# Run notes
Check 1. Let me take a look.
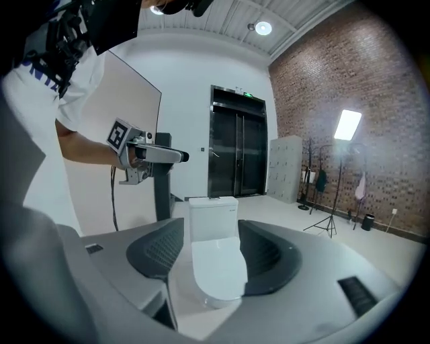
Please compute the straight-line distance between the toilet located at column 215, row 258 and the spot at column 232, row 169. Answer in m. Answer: Around 2.58 m
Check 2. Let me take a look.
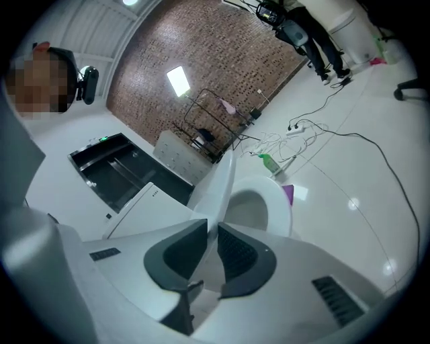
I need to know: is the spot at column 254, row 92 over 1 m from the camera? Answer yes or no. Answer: Yes
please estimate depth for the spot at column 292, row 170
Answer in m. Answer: Around 0.63 m
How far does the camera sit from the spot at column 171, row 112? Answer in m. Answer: Around 2.73 m
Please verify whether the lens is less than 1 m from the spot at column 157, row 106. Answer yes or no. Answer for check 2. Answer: No
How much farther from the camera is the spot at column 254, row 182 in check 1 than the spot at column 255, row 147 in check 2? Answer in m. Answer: 1.82 m
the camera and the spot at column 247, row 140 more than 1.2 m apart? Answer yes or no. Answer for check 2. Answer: Yes
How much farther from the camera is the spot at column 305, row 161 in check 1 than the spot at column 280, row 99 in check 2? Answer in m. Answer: 0.55 m
